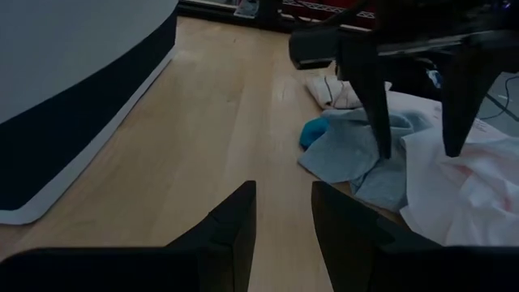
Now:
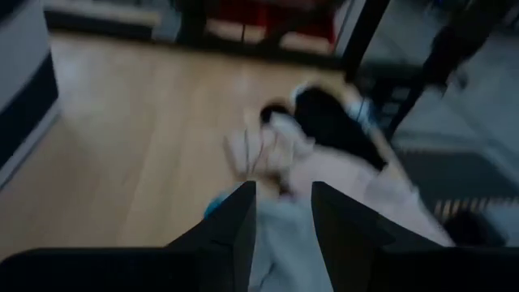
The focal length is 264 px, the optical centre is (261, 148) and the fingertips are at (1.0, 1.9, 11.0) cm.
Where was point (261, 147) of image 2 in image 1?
[342, 87]
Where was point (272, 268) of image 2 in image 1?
[378, 162]
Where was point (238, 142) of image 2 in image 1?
[320, 83]
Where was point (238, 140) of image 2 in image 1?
[319, 82]
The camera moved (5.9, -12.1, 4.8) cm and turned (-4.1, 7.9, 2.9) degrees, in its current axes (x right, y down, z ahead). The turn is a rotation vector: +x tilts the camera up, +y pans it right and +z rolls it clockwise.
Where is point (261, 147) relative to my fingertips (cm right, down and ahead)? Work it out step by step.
Match in image 1: (342, 87)
Lens distortion: small
With the camera's turn undone = (342, 87) rotated by (4.1, -7.9, -2.9) degrees = (301, 66)
Shift in y = 66 − 147 = -81 px
Pixels from centre = 66 − 148 = -82 px
Depth = (focal length × move down − pixels from centre × move ahead) ÷ shift = (264 × (-12.1) − (-82) × 4.8) ÷ (-81) = (-3194.4 − (-393.6)) ÷ (-81) = -2800.8 ÷ (-81) = 34.6 cm
Right of the camera = (x − centre x) × depth ÷ focal length = (261 − 261) × 34.6 ÷ 264 = 0.0 cm
Down from the camera = (y − centre y) × depth ÷ focal length = (147 − 148) × 34.6 ÷ 264 = -0.1 cm
Offset = (right, down, depth) − fingertips = (0.0, -0.1, 34.6) − (1.0, 1.9, 11.0) = (-1.0, -2.0, 23.6) cm
Between the fingers? no
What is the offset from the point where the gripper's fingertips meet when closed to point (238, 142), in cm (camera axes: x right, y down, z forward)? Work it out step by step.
Match in image 1: (320, 83)
Lens distortion: small
With the camera's turn undone = (320, 83) rotated by (4.1, -7.9, -2.9) degrees = (280, 62)
Shift in y = 62 − 142 = -80 px
Pixels from centre = 62 − 148 = -86 px
Depth = (focal length × move down − pixels from centre × move ahead) ÷ shift = (264 × (-12.1) − (-86) × 4.8) ÷ (-80) = (-3194.4 − (-412.8)) ÷ (-80) = -2781.6 ÷ (-80) = 34.8 cm
Right of the camera = (x − centre x) × depth ÷ focal length = (238 − 261) × 34.8 ÷ 264 = -3.0 cm
Down from the camera = (y − centre y) × depth ÷ focal length = (142 − 148) × 34.8 ÷ 264 = -0.8 cm
Offset = (right, down, depth) − fingertips = (-3.0, -0.8, 34.8) − (1.0, 1.9, 11.0) = (-4.0, -2.7, 23.8) cm
Between the fingers? no
